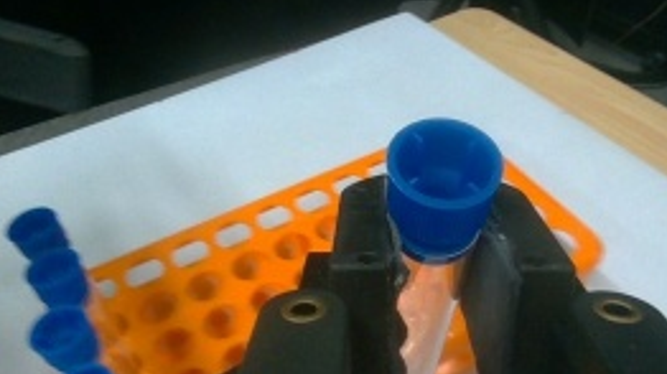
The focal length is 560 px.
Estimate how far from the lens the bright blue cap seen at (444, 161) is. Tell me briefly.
Somewhere near 2.8 inches.
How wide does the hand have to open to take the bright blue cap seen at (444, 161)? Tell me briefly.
Probably around 0.5 inches.
